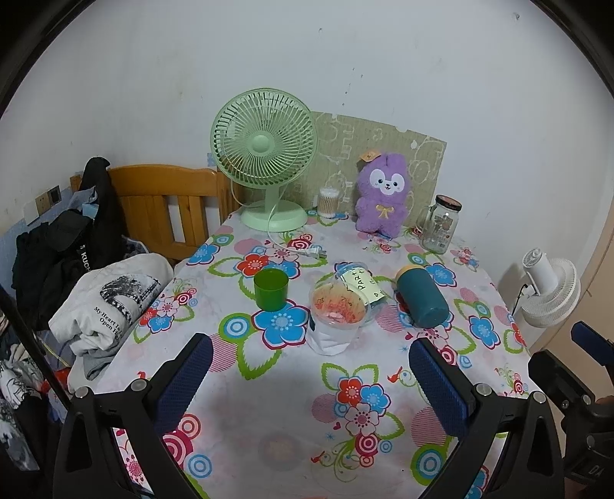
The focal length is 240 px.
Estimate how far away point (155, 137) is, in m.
0.585
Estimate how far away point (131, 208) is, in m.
0.713
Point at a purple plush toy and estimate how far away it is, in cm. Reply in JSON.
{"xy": [382, 180], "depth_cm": 54.4}
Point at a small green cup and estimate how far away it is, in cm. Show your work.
Location: (269, 281)
Edge pixels: (271, 268), (271, 311)
Size in the image = 311 - 268 = 43 px
True size: about 6.7 cm
Distance = focal length * true size / size in the image = 240 * 6.7 / 43 = 37.4 cm
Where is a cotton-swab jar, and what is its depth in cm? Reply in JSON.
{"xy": [329, 196], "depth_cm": 61.7}
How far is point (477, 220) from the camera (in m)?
0.629
